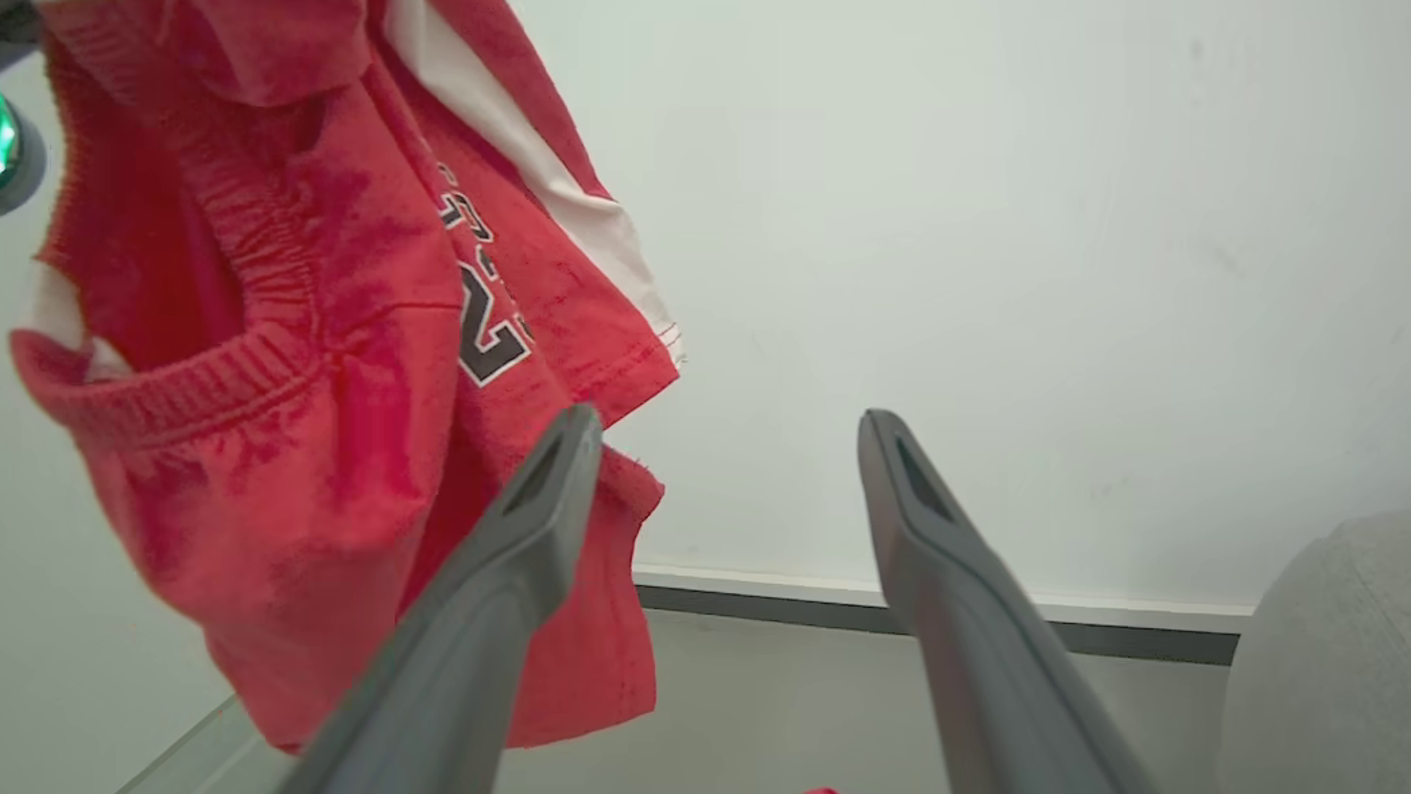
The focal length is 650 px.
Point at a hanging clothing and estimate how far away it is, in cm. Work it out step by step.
Position in the image: (280, 321)
Edge pixels: (17, 371), (535, 52)
Span in pixels = √((535 - 17)² + (371 - 52)²) = 608 px
Real span ≈ 13.9 cm
Depth = focal length × real span / span in pixels = 650 × 13.9 / 608 = 14.9 cm
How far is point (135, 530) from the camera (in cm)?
13.5
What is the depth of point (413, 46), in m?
0.162
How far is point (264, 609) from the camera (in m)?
0.138
